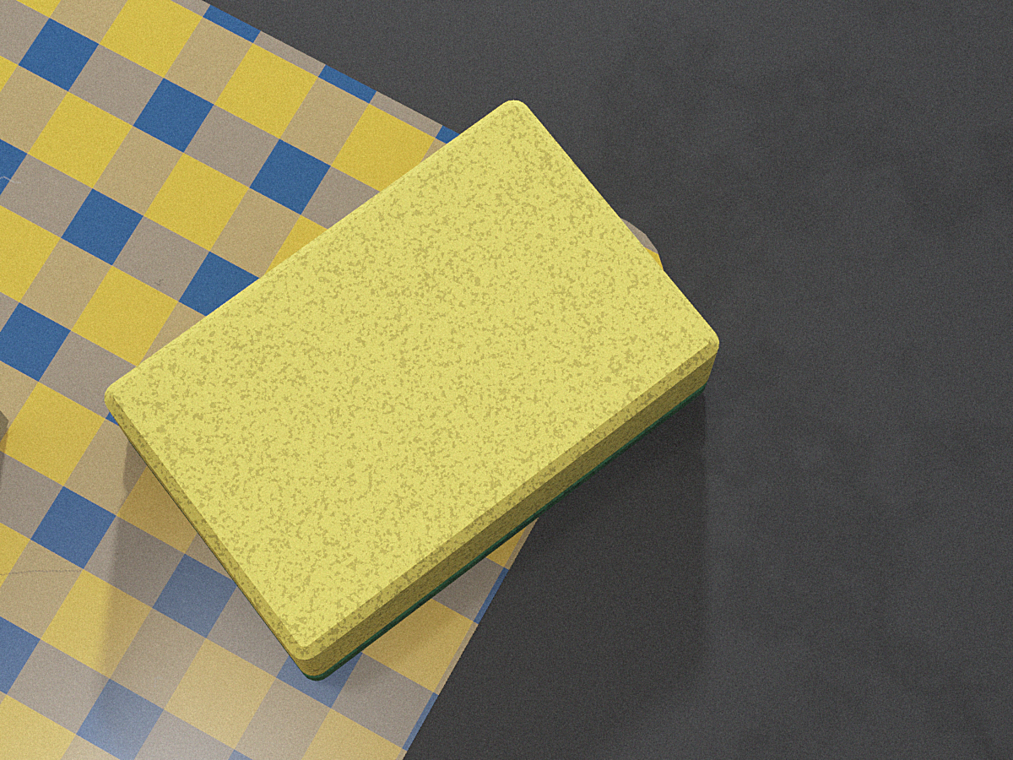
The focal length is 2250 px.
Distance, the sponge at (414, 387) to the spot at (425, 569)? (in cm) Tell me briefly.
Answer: Just about 3.4 cm.
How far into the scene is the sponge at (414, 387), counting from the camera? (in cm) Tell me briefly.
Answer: 41.0 cm from the camera.
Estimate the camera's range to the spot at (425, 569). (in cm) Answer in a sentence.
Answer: Its depth is about 40.3 cm.
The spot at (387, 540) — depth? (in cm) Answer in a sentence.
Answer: The spot at (387, 540) sits about 40.3 cm away.
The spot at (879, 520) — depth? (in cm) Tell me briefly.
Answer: Approximately 43.5 cm.
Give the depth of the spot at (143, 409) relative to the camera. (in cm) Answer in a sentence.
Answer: It's 40.9 cm away.
